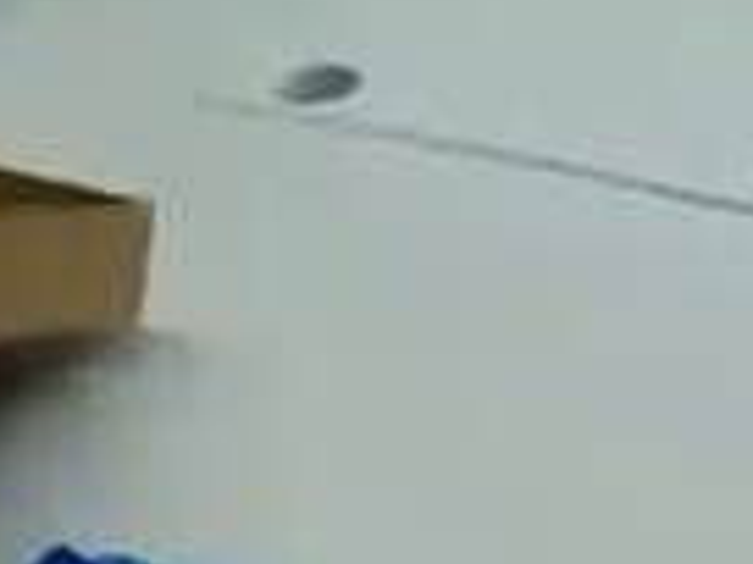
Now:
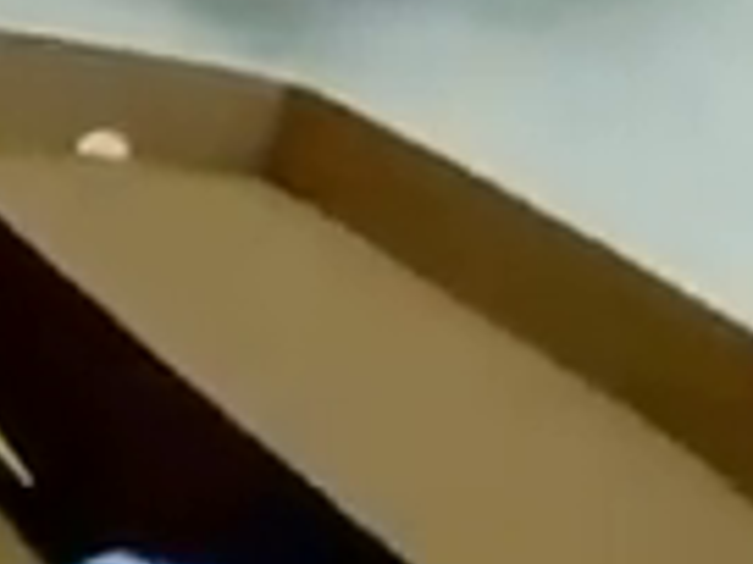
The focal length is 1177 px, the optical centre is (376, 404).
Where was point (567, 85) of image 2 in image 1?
out of view
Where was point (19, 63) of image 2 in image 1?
out of view
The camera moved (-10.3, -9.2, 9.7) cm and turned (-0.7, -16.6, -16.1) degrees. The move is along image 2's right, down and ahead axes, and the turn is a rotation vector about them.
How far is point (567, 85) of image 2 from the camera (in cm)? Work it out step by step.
In image 1: out of view, so can't triangulate
Depth ≈ 55.1 cm
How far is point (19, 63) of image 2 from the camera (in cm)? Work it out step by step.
In image 1: out of view, so can't triangulate
Depth ≈ 36.0 cm
